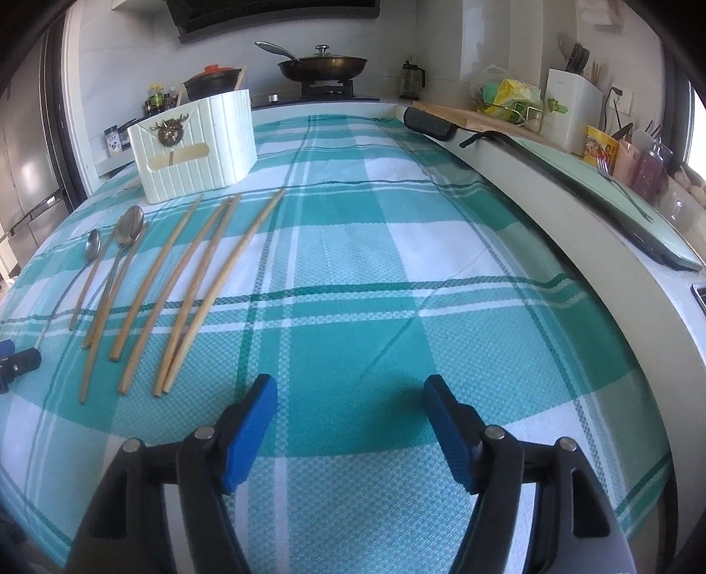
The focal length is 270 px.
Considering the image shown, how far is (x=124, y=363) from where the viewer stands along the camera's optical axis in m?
0.12

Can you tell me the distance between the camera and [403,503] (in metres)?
0.08

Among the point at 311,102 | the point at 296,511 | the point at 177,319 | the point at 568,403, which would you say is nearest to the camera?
the point at 296,511

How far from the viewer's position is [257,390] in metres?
0.10

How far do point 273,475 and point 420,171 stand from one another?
0.35 m

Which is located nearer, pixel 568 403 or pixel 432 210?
pixel 568 403

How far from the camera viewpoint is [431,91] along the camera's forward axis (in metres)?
0.79

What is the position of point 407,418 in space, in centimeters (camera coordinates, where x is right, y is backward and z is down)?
(2.6, -11.0, 5.0)

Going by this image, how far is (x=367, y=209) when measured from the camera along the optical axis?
0.24 meters

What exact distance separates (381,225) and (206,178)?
0.24m

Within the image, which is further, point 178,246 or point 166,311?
point 178,246

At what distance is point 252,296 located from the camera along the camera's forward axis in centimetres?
16.3

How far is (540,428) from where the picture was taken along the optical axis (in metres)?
0.10

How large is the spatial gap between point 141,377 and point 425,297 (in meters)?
0.18

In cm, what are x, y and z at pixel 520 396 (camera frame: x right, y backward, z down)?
(8.7, -11.2, 4.6)

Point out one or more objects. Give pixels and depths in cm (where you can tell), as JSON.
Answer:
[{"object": "pan", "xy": [322, 66]}, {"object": "cutting board", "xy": [450, 115], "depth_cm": 34.1}, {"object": "fork", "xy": [624, 194]}]

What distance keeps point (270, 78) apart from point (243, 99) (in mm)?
1006

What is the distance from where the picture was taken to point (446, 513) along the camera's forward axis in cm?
7.9
